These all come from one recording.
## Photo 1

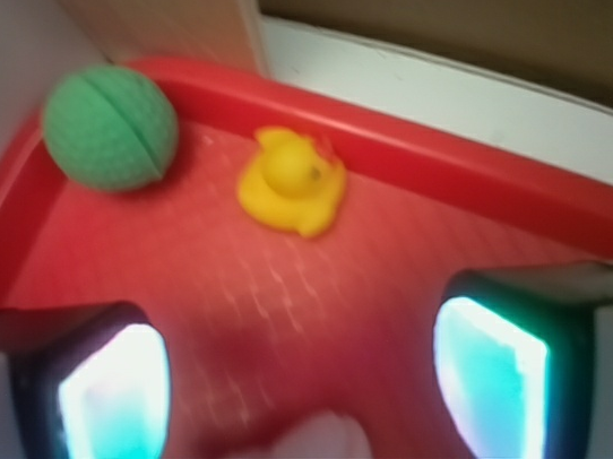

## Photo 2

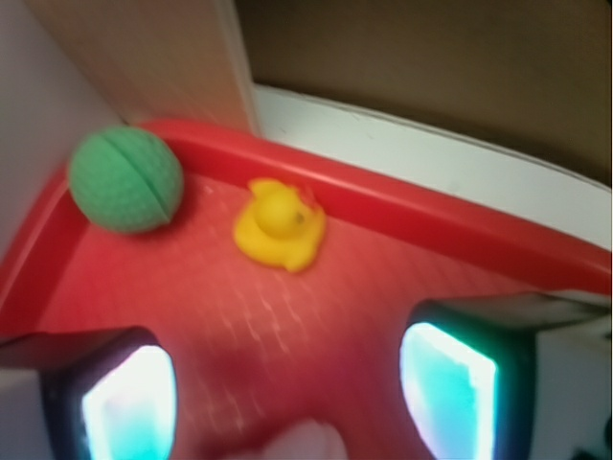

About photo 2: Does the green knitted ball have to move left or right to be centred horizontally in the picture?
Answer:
Right
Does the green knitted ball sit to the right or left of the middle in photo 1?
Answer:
Left
